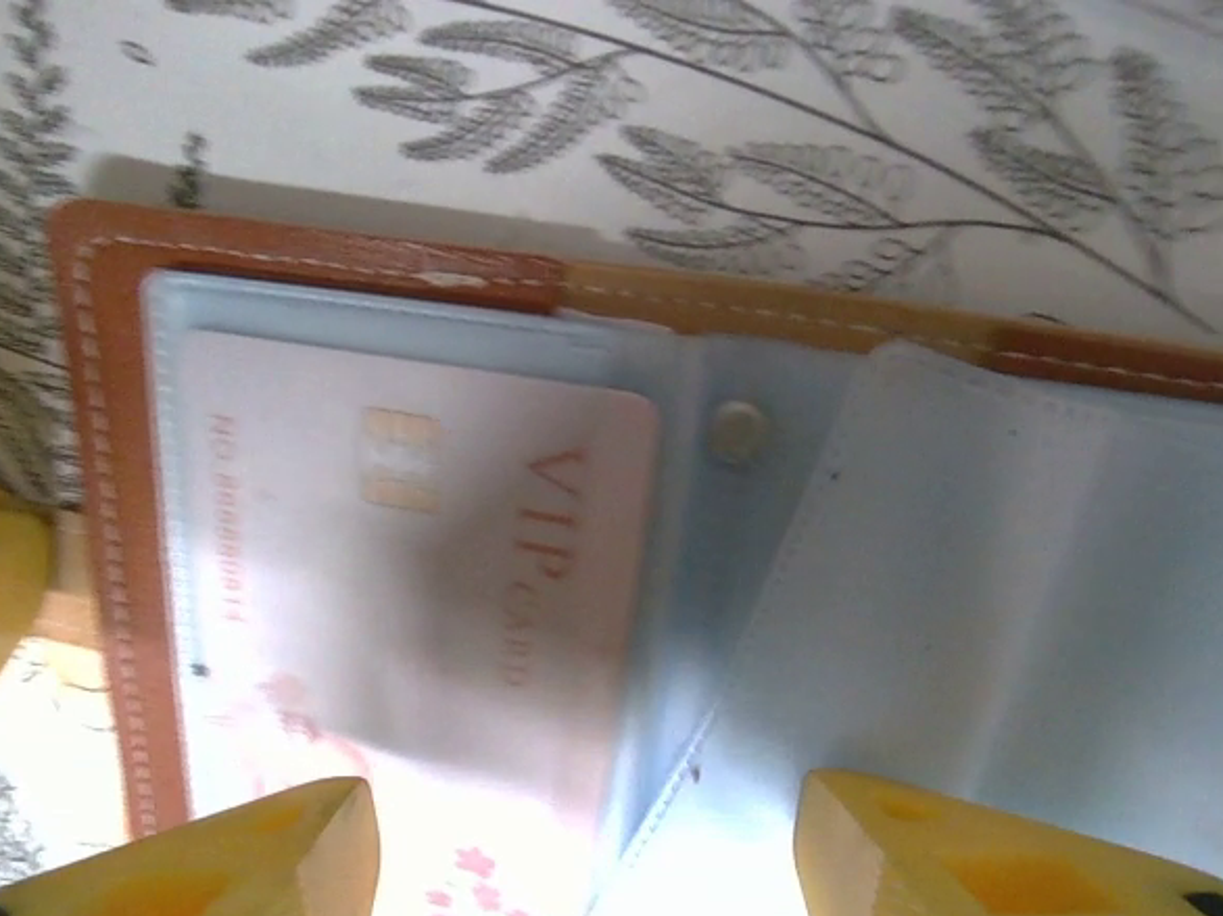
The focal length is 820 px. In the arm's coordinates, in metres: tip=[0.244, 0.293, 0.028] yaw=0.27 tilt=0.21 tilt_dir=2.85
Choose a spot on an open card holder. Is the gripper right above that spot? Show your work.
Open card holder: pixel (111, 524)
Going straight down, the gripper lands at: (599, 772)
Error right in the image ≈ -0.064 m
Error up in the image ≈ 0.028 m
Image right, in the arm's axes = (cos(yaw), sin(yaw)) = (cos(0.27), sin(0.27)) = (0.964, 0.267)
Image up, in the arm's axes = (-sin(yaw), cos(yaw)) = (-0.267, 0.964)
Move = error right × image right + error up × image up = -0.064 × (0.964, 0.267) + 0.028 × (-0.267, 0.964) = (-0.069, 0.010) m
Goal = tip + move = (0.244, 0.293) + (-0.069, 0.010) = (0.175, 0.303) m
Distance to move = √((-0.069)² + 0.010²) = 0.070 m
Lined up (within 0.02 m)? 0.070 ≥ 0.02, so no
